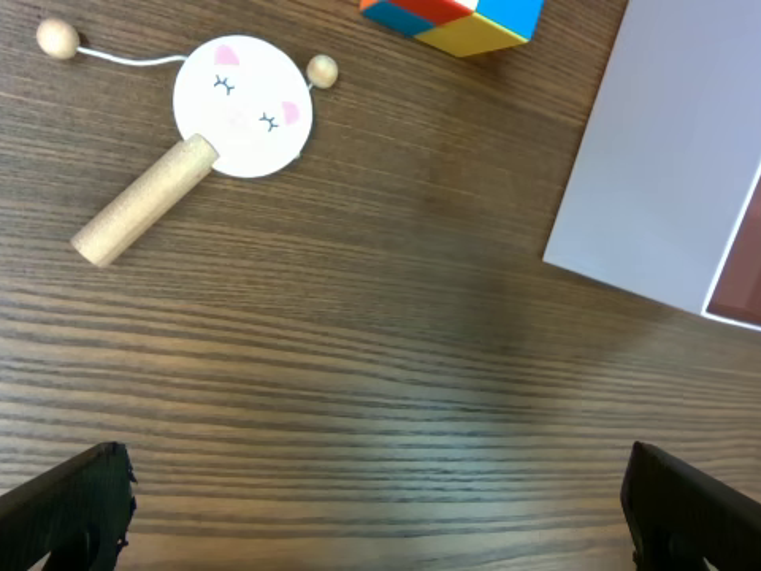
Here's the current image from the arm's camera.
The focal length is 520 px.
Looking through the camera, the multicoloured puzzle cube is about 18 cm away.
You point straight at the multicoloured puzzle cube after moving 3 cm right and 8 cm up.
